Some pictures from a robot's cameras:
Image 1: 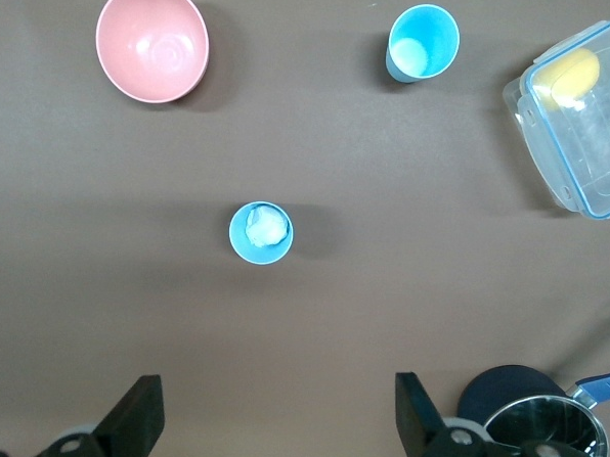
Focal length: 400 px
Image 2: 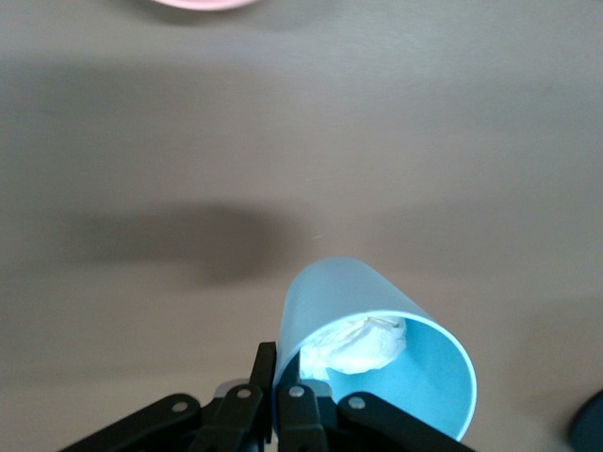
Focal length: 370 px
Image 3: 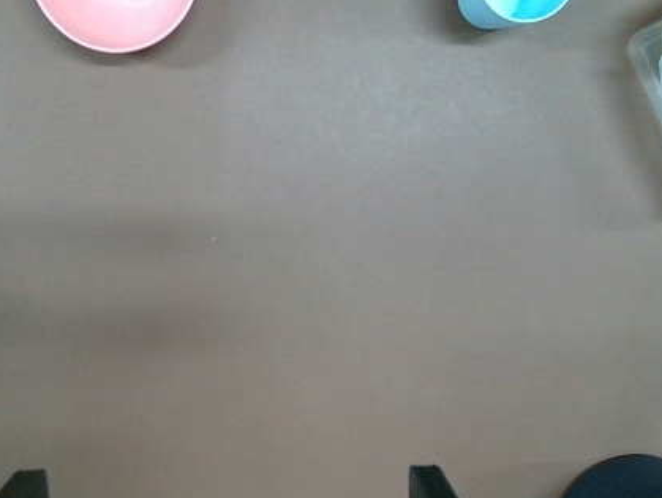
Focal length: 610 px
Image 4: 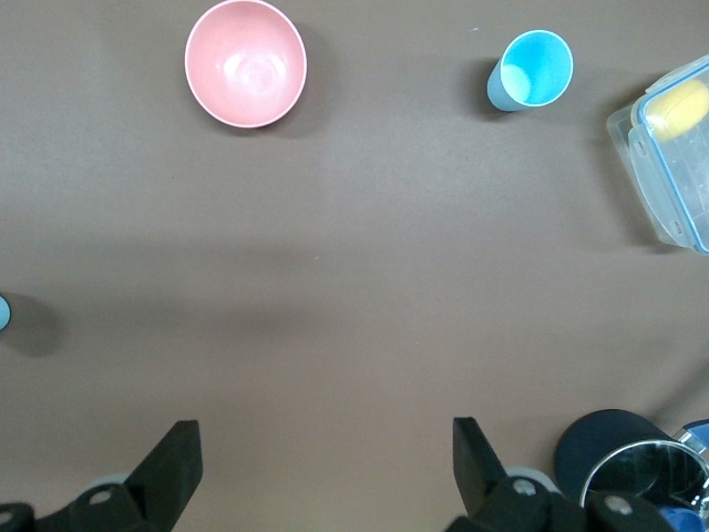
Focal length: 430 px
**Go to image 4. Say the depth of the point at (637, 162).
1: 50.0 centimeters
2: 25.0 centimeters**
1

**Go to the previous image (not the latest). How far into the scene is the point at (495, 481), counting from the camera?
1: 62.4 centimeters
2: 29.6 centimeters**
1

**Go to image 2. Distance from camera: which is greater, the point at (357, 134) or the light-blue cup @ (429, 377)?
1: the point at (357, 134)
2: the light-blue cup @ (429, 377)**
1

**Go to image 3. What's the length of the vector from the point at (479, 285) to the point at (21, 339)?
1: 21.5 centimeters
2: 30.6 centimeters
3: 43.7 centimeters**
3

